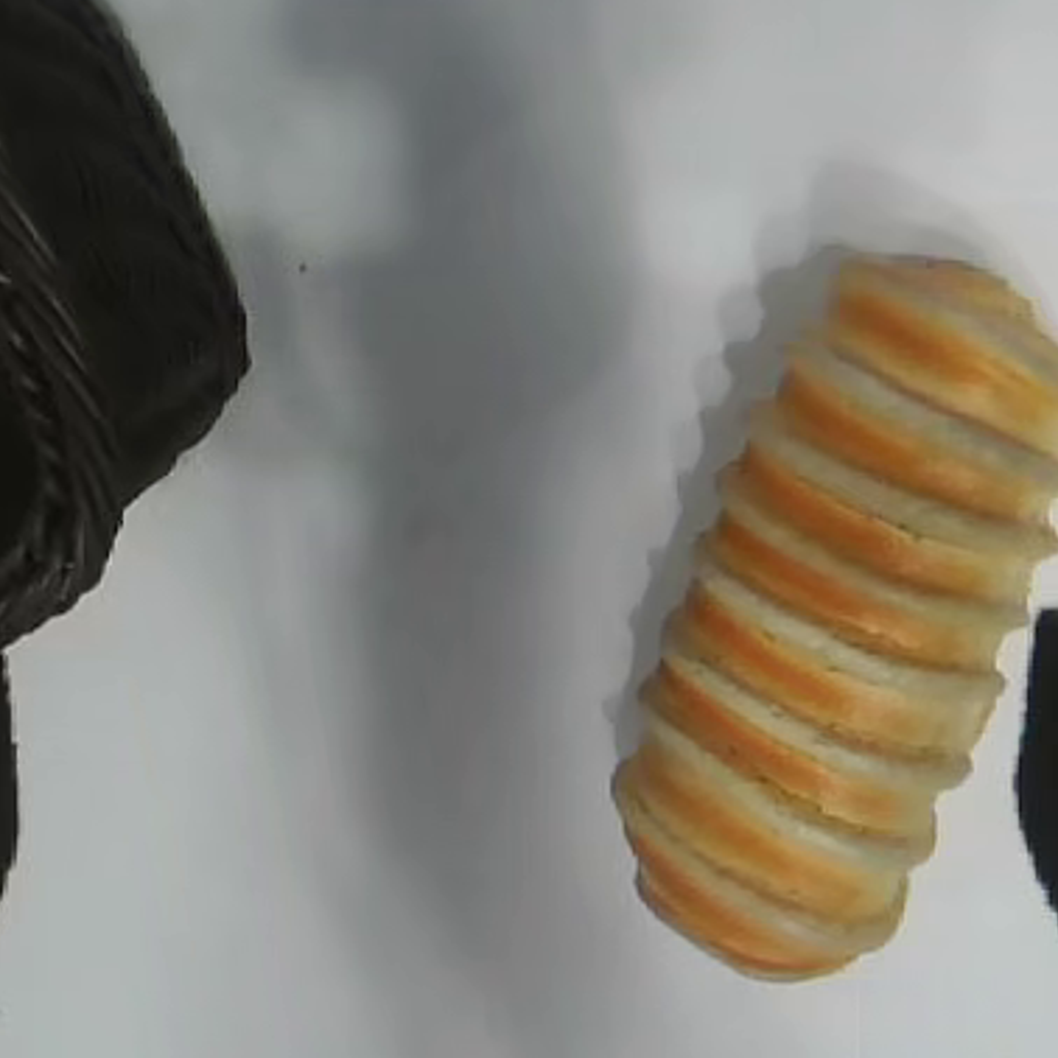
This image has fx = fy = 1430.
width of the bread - 6 cm
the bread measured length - 14 cm
